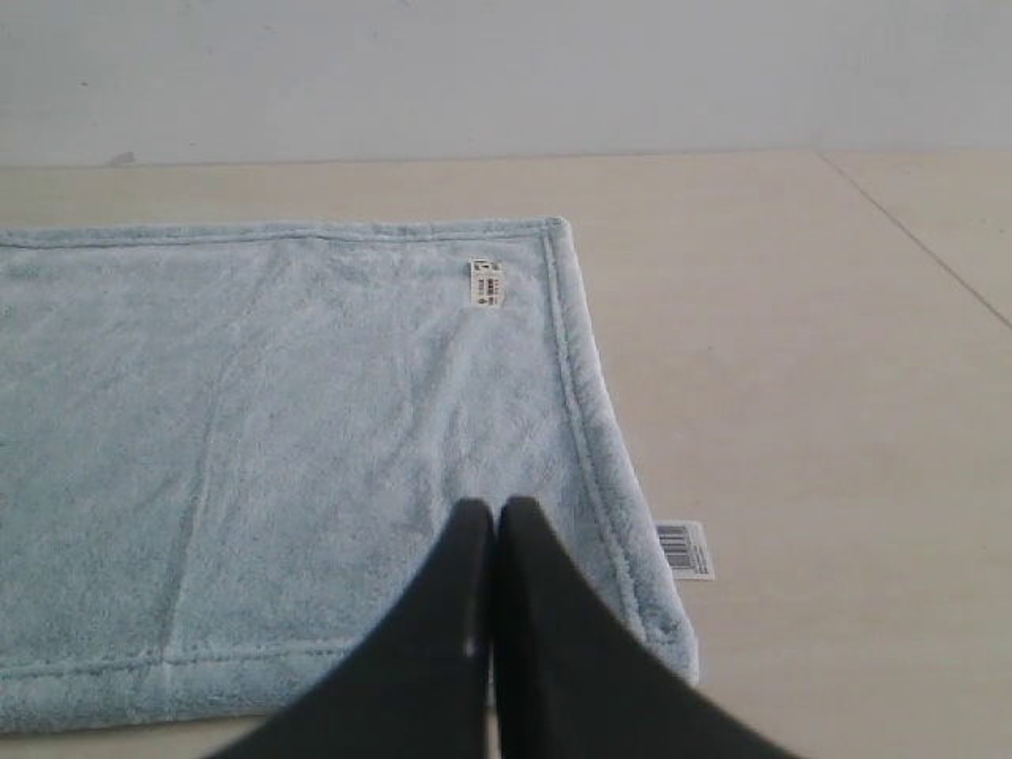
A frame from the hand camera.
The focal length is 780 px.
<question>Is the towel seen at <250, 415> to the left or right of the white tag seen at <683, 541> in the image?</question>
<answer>left</answer>
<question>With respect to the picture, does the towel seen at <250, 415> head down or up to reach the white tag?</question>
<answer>down</answer>
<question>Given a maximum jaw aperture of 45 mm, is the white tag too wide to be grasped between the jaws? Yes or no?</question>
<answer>No.</answer>
